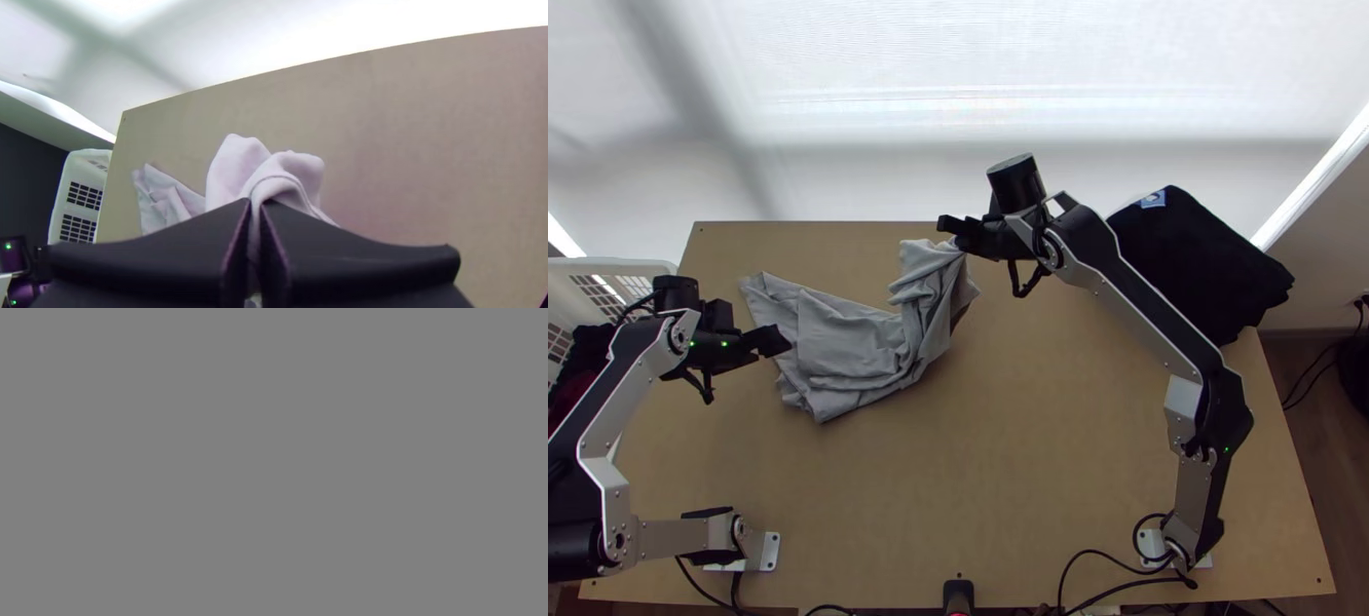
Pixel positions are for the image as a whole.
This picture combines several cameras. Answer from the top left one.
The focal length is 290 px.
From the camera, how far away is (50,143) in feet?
4.020

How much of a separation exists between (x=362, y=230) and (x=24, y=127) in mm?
1473

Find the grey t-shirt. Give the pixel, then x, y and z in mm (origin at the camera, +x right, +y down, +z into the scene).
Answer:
[167, 201], at (-183, 84, 470)

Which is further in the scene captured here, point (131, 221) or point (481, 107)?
point (131, 221)

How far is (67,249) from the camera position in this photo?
0.037m

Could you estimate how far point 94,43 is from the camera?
0.506 metres

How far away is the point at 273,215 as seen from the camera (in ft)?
0.264

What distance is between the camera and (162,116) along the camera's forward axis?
1.872 ft

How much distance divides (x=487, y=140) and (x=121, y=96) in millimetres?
848

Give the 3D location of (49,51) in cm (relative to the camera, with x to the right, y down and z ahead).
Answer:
(-54.4, -23.8, 51.0)

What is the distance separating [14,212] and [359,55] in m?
1.648

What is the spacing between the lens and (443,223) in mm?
266

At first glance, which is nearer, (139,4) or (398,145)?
(398,145)

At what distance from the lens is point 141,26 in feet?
1.529

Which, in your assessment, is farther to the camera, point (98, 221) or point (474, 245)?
point (98, 221)

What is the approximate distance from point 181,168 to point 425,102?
15.77 inches

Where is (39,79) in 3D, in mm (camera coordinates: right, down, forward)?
(-689, -205, 620)

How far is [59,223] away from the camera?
80.2 cm
